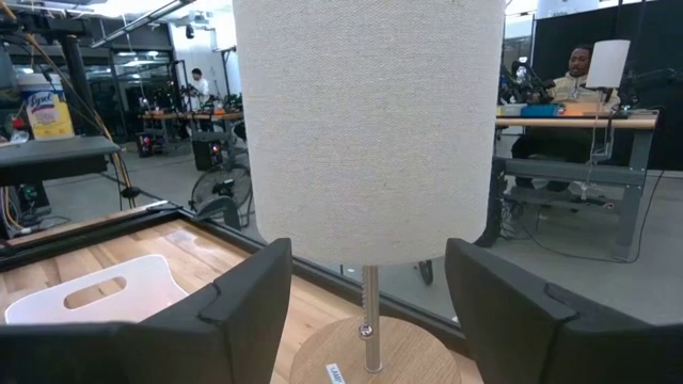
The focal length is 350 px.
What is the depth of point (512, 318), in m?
0.073
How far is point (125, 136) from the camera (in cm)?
459.6
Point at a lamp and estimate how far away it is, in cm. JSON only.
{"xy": [368, 73], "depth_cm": 17.1}
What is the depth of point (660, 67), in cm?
234.2
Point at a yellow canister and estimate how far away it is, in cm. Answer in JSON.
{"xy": [46, 106], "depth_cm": 104.7}
